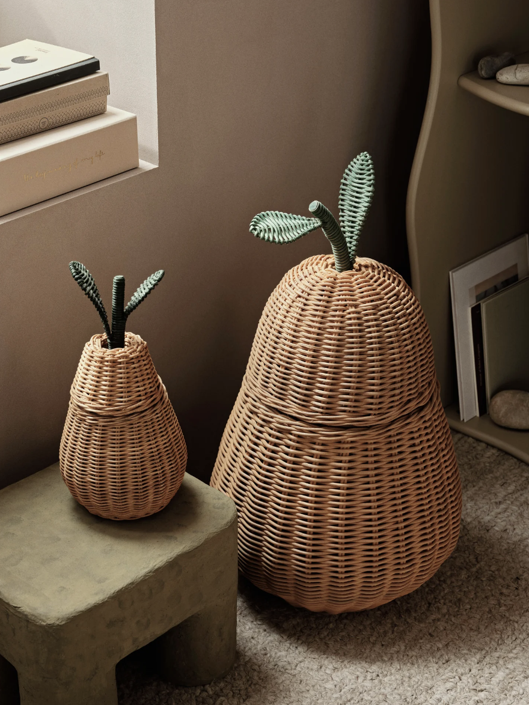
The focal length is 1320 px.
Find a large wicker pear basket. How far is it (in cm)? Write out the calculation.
Location: (341, 442)
Endpoints: (324, 230), (341, 611)
Size in pixels = √((341 − 324)² + (611 − 230)²) = 381 px
True size ≈ 55.3 cm
Distance from the camera = focal length × true size ÷ size in pixels = 1320 × 55.3 ÷ 381 = 191.6 cm
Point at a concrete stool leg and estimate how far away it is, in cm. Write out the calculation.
Location: (200, 645)
Endpoints: (166, 680), (236, 610)
Size in pixels = √((236 − 166)² + (680 − 610)²) = 99 px
True size ≈ 14.4 cm
Distance from the camera = focal length × true size ÷ size in pixels = 1320 × 14.4 ÷ 99 = 192.0 cm
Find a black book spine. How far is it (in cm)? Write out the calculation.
Location: (479, 359)
Endpoints: (476, 304), (481, 415)
Size in pixels = √((481 − 476)² + (415 − 304)²) = 111 px
True size ≈ 21.0 cm
Distance from the camera = focal length × true size ÷ size in pixels = 1320 × 21.0 ÷ 111 = 249.7 cm
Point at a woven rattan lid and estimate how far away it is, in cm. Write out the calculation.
Location: (342, 344)
Endpoints: (255, 337), (432, 353)
Size in pixels = √((432 − 255)² + (353 − 337)²) = 178 px
True size ≈ 25.3 cm
Distance from the camera = focal length × true size ÷ size in pixels = 1320 × 25.3 ÷ 178 = 187.6 cm
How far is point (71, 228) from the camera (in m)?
1.896
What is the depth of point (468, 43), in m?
2.183
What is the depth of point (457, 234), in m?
2.386
